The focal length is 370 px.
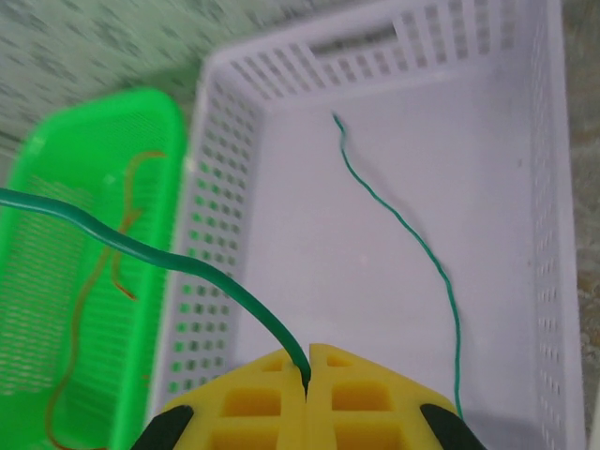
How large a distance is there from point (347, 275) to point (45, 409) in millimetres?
382

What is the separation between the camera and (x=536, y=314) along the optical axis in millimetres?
227

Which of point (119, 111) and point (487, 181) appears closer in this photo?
point (487, 181)

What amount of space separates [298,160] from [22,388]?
0.399 metres

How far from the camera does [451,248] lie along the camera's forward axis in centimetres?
26.5

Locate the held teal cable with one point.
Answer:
(142, 247)

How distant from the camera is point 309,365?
3.10 inches

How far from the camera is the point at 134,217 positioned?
0.436 m

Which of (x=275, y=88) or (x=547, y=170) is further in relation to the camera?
(x=275, y=88)

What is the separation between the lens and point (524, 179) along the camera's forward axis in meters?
0.250

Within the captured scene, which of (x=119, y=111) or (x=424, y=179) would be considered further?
(x=119, y=111)

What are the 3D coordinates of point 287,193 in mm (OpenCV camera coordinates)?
(-13, -30, 344)

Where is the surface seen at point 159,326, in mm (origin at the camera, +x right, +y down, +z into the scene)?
(-107, 76, 275)

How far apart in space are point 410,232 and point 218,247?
0.532 ft

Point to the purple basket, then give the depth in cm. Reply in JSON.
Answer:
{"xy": [223, 216], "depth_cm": 32.8}

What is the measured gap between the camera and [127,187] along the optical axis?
1.445 ft

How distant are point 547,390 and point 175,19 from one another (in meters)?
0.408

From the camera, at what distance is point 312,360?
81mm

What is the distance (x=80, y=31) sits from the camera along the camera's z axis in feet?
1.206
